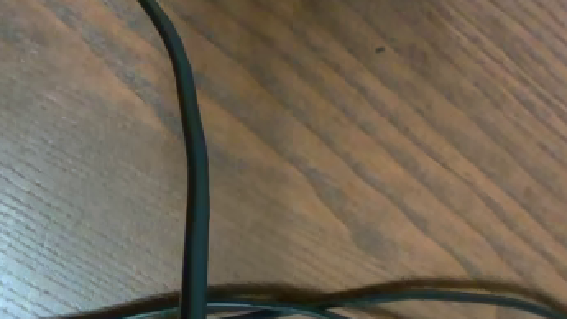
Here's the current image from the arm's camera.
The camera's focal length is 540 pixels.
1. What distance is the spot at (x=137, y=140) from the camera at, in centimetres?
The spot at (x=137, y=140) lies at roughly 19.6cm from the camera.
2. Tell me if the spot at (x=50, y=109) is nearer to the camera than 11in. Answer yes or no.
Yes
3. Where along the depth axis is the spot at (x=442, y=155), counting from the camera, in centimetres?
Relative to the camera, the spot at (x=442, y=155) sits at a depth of 23.6cm.
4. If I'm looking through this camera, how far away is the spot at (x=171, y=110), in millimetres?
The spot at (x=171, y=110) sits 199mm from the camera.
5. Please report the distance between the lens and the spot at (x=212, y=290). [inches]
The z-distance from the camera to the spot at (x=212, y=290) is 8.3in.
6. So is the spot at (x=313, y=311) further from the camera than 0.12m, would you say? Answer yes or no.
Yes
